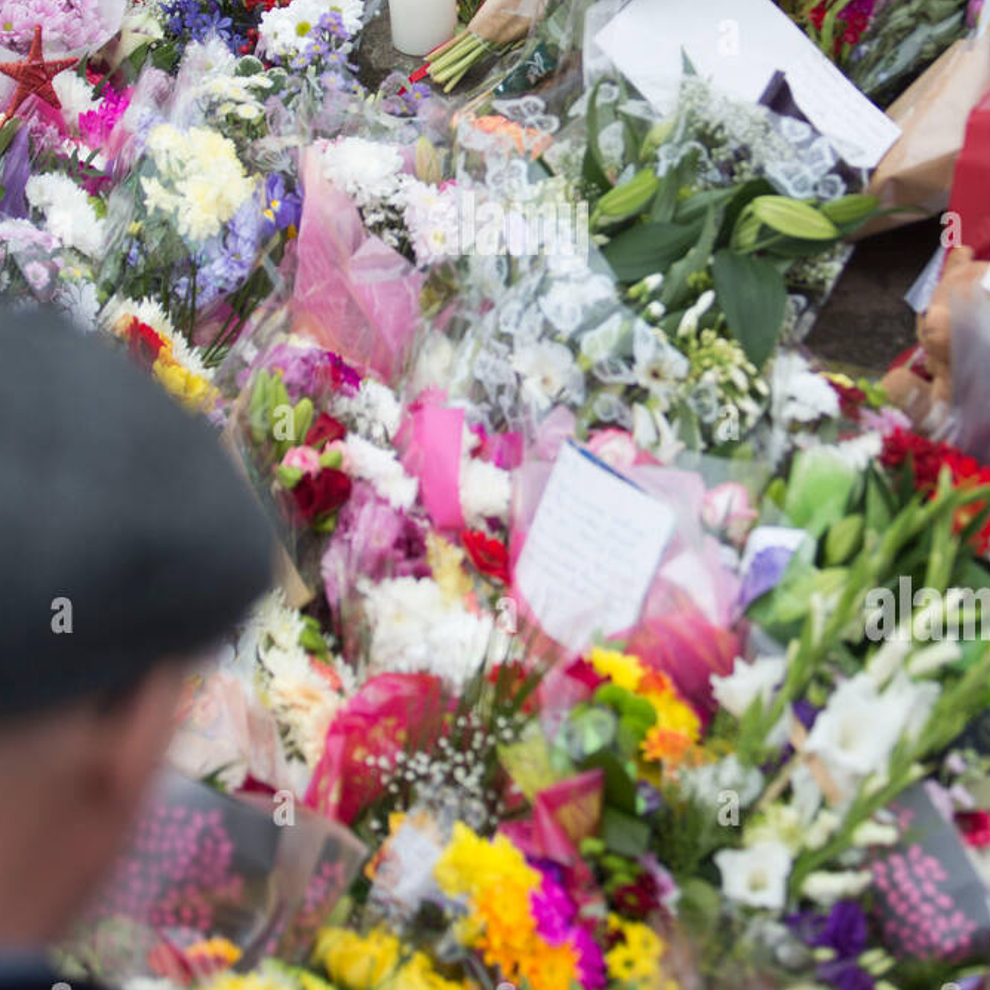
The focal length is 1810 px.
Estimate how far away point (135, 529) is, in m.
0.768
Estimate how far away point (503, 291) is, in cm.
136.5
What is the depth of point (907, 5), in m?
1.458
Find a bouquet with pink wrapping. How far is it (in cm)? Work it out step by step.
Pixel: (667, 553)
Edge pixels: (540, 437), (718, 675)
Span in the image = √((718 - 540)² + (675 - 437)²) = 297 px
Real span ≈ 19.7 cm
Distance = focal length · real span / span in the image = 1810 · 19.7 / 297 = 120.1 cm
